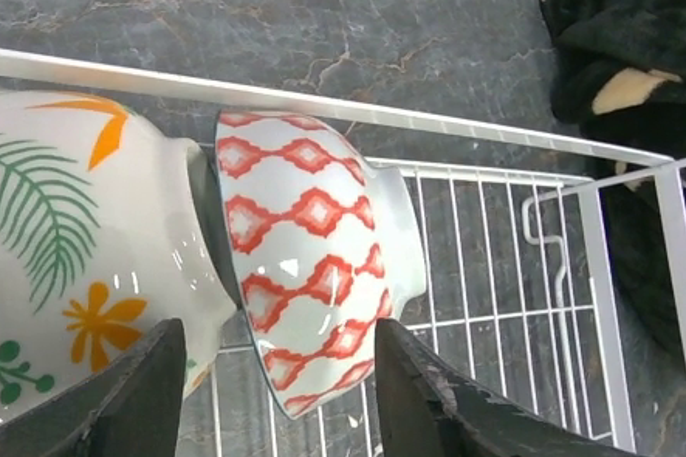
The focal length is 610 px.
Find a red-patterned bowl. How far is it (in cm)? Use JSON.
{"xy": [319, 223], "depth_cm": 17.8}
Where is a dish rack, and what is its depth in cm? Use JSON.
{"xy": [541, 319], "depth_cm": 44.7}
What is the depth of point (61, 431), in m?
0.081
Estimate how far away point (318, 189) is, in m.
0.181
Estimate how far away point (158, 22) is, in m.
0.312
